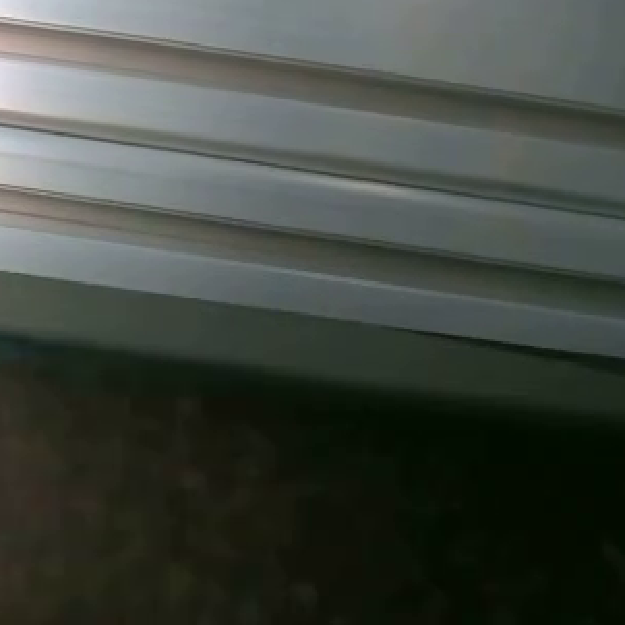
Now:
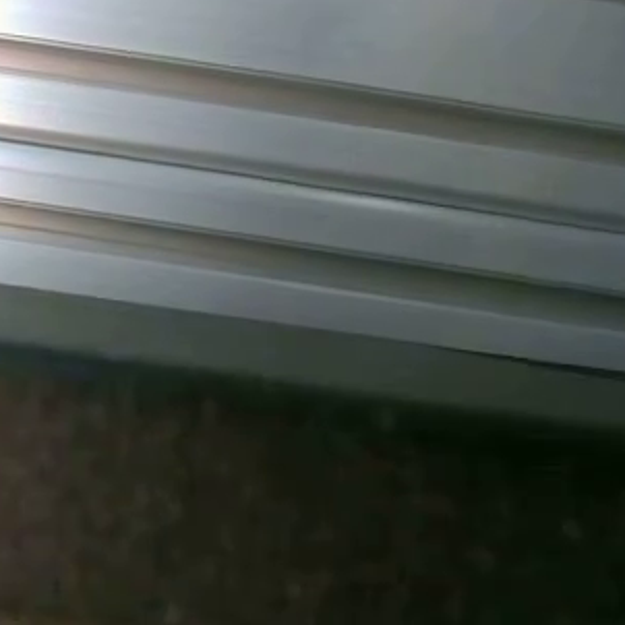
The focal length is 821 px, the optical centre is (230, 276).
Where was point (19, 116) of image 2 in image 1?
out of view
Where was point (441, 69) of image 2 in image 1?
[426, 49]
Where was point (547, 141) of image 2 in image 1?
[537, 125]
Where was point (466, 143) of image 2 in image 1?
[453, 127]
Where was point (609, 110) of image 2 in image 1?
[601, 92]
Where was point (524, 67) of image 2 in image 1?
[512, 47]
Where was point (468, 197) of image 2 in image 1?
[456, 184]
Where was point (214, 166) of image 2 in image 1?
[189, 153]
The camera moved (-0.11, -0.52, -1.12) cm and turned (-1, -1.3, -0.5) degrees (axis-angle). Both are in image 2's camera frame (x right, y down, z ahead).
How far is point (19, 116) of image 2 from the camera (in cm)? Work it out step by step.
In image 1: out of view, so can't triangulate
Depth ≈ 20.8 cm
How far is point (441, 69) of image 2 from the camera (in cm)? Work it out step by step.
In image 1: (426, 49)
Lens distortion: small
Corrected for the turn = (426, 49) rotated by (1, 1.3, 0.5) degrees = (449, 34)
Disparity in y = 34 − 69 = -35 px
Pixels from centre = 34 − 276 = -242 px
Depth = (focal length × move down − pixels from centre × move ahead) ÷ disparity = (821 × (-0.52) − (-242) × (-1.12)) ÷ (-35) = (-426.92 − 271.04) ÷ (-35) = -697.96 ÷ (-35) = 19.9 cm
